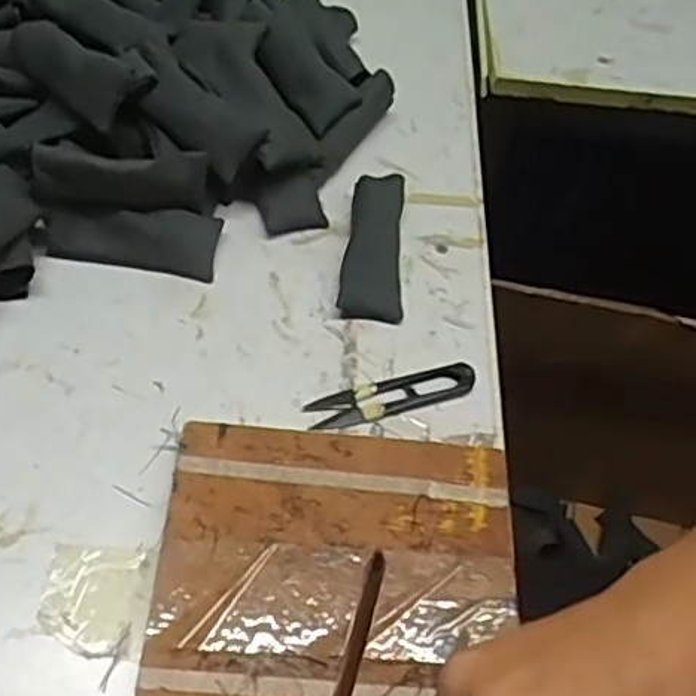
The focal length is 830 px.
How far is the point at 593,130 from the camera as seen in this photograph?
2.262 feet

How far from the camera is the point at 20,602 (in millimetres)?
402

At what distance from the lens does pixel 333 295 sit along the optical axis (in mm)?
518

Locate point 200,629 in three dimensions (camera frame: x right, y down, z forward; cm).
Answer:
(-7.0, 13.3, 39.2)

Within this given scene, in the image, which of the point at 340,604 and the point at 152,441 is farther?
the point at 152,441

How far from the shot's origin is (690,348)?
90.7cm

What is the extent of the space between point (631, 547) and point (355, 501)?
3.085 ft

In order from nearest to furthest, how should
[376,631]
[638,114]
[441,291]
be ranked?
1. [376,631]
2. [441,291]
3. [638,114]

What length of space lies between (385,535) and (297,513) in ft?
0.153

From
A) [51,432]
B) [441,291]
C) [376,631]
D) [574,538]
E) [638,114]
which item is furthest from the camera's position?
[574,538]

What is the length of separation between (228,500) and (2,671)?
0.428 feet

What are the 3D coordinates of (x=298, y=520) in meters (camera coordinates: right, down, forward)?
(-0.025, 0.089, 0.427)

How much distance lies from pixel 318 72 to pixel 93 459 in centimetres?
30.9

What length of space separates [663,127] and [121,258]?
1.467 feet

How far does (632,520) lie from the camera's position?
1.254 meters

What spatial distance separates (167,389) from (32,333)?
0.293 ft

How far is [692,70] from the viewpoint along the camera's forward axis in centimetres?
81.8

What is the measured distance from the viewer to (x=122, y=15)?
559mm

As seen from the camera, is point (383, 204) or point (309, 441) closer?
point (309, 441)

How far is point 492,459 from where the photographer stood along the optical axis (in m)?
0.462

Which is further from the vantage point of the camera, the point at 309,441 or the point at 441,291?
the point at 441,291

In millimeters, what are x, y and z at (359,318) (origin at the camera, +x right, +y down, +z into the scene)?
(7, -18, 515)

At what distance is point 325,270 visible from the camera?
533 millimetres
